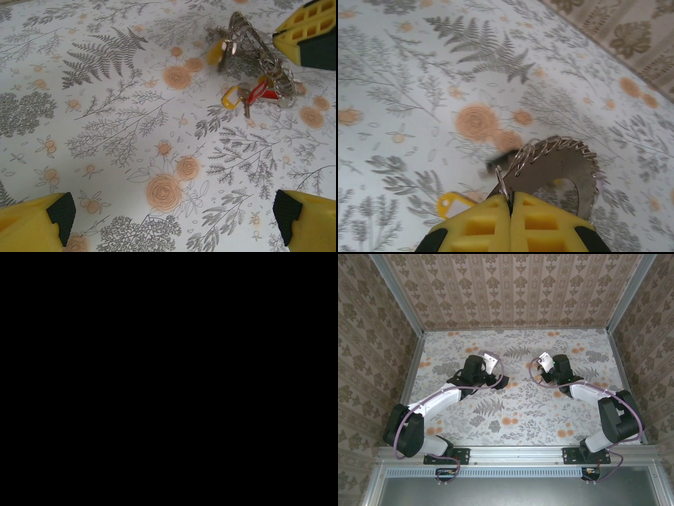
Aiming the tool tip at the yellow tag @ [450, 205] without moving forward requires 5.0 centimetres to the left and 6.8 centimetres down.
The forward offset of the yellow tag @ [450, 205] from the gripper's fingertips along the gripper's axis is 6.4 centimetres.
